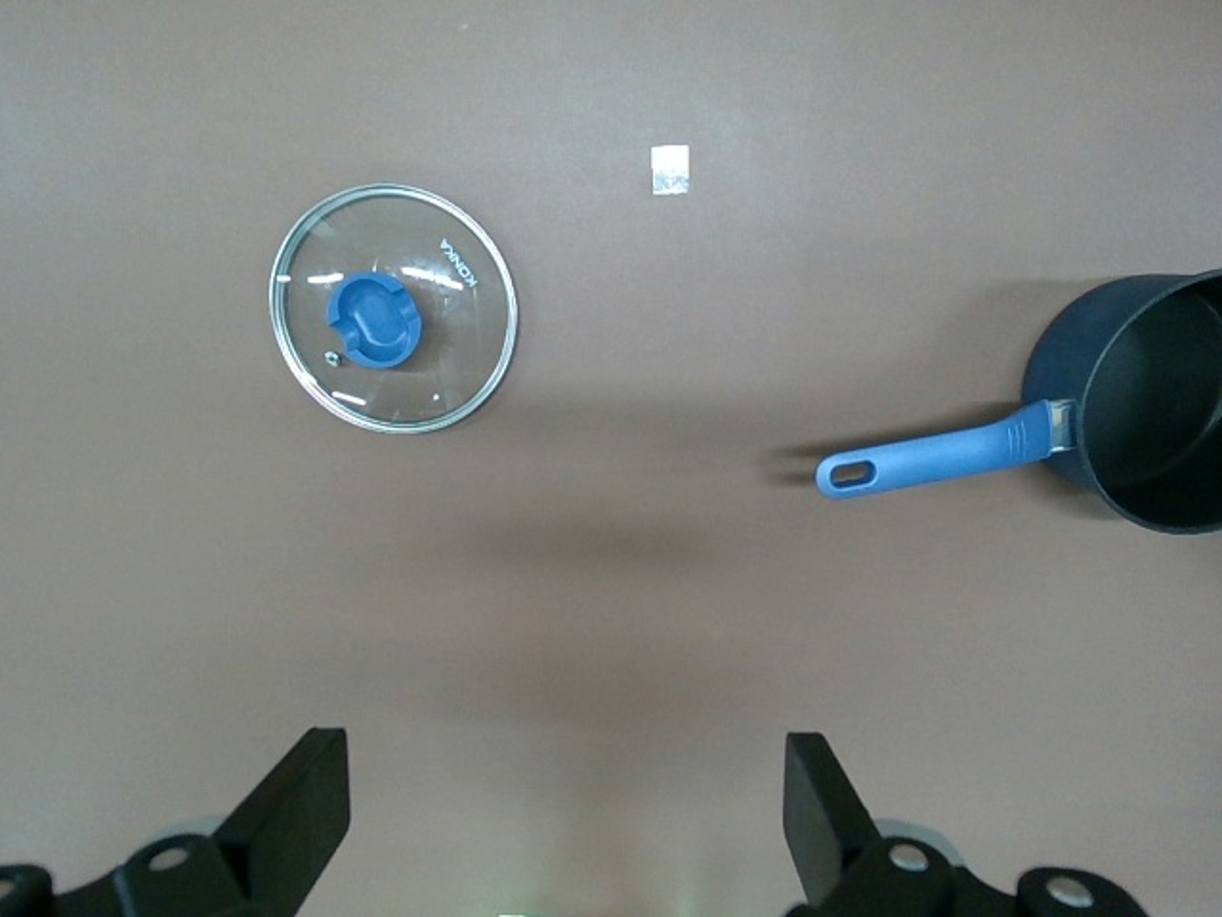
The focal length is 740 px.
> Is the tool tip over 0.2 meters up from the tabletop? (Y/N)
Y
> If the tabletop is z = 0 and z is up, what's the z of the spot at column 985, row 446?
Roughly 0.09 meters
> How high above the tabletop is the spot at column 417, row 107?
Roughly 0.00 meters
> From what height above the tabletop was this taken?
Roughly 0.53 meters
